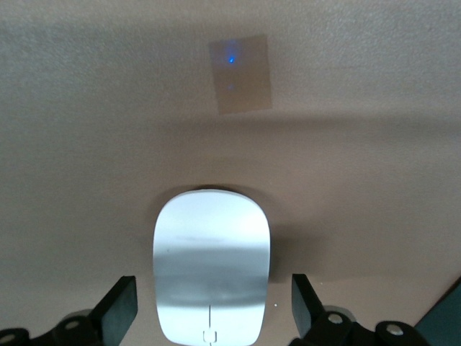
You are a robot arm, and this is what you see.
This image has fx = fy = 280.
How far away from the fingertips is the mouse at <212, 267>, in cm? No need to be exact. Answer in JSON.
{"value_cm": 2}
